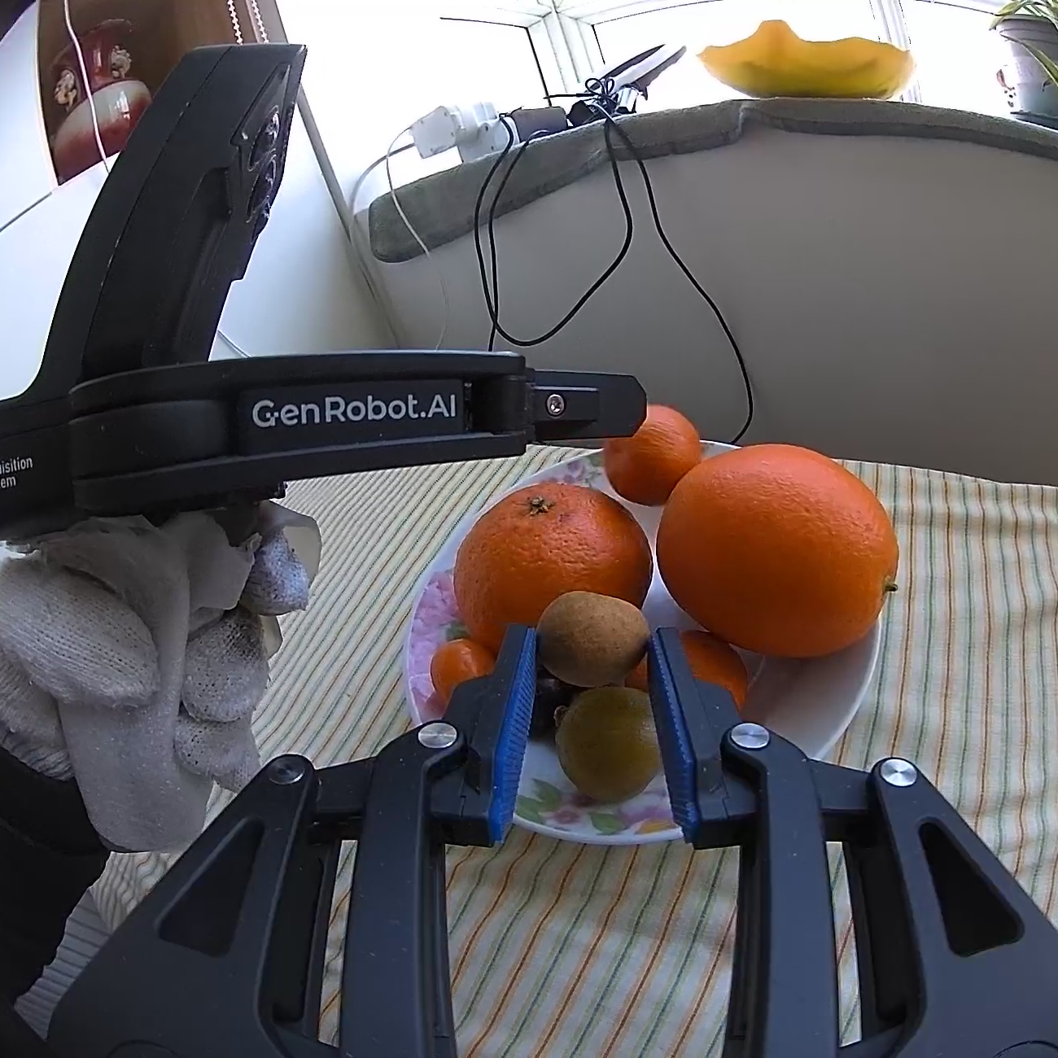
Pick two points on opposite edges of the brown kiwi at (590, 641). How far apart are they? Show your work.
True size ~ 2.4 cm
Edge pixels: (580, 688), (601, 595)
Size in pixels = sqrt((601 - 580)**2 + (688 - 595)**2) = 95 px
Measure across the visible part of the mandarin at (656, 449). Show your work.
True size ~ 3.8 cm
Edge pixels: (618, 493), (686, 417)
Size in pixels = sqrt((686 - 618)**2 + (493 - 417)**2) = 102 px
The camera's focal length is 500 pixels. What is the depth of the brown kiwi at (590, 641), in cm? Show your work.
Distance from the camera = focal length * true size / size in pixels = 500 * 2.4 / 95 = 12.6 cm
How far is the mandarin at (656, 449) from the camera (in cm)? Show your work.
Distance from the camera = focal length * true size / size in pixels = 500 * 3.8 / 102 = 18.6 cm
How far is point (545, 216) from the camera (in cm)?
38.7
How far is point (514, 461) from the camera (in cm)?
31.6
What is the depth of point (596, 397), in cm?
12.7
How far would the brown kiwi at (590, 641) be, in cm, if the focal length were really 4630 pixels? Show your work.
Distance from the camera = focal length * true size / size in pixels = 4630 * 2.4 / 95 = 117.0 cm
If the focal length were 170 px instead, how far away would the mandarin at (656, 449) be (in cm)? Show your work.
Distance from the camera = focal length * true size / size in pixels = 170 * 3.8 / 102 = 6.3 cm
